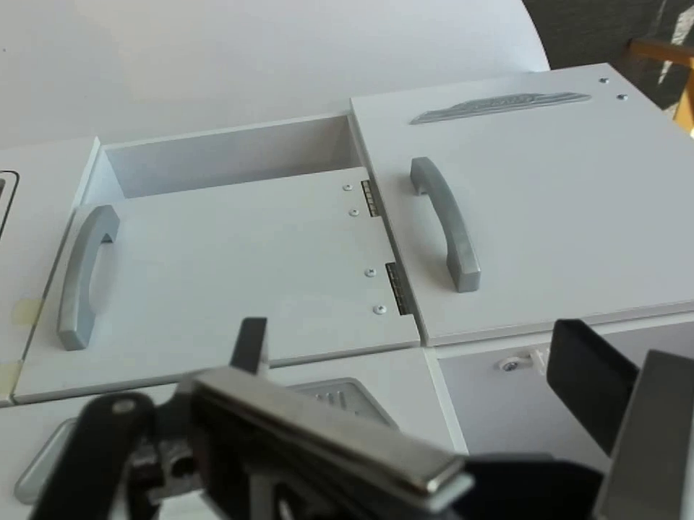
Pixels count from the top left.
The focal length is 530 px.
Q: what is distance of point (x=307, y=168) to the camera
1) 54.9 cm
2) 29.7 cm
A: 1) 54.9 cm
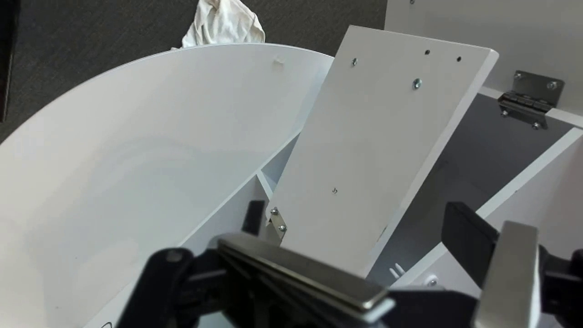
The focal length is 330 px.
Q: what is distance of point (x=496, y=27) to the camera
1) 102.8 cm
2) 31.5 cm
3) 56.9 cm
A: 2) 31.5 cm
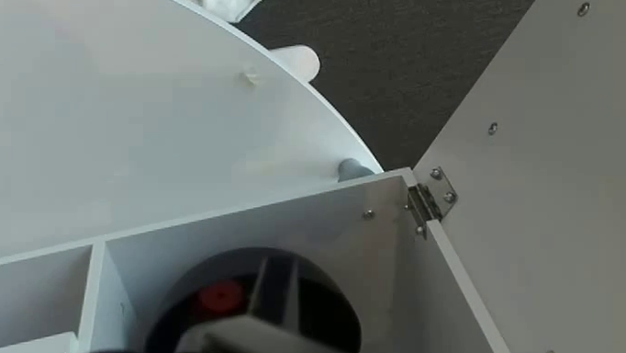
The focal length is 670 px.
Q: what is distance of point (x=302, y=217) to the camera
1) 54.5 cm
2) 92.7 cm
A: 1) 54.5 cm
